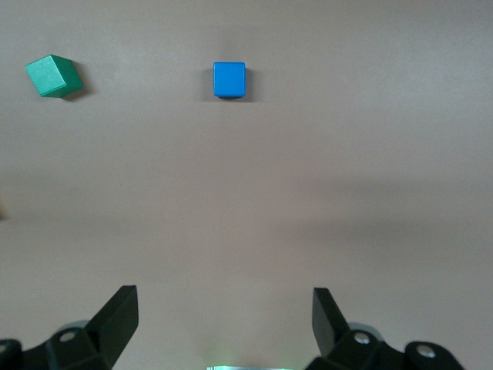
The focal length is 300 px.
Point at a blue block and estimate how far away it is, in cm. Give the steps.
Pixel: (229, 79)
Edge pixels: (229, 62), (229, 98)
Size in the image = 98 - 62 = 36 px
True size ~ 5.3 cm
Depth = focal length * true size / size in the image = 300 * 5.3 / 36 = 44.2 cm
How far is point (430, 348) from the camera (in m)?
0.096
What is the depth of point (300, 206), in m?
0.562
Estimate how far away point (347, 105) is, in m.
0.516
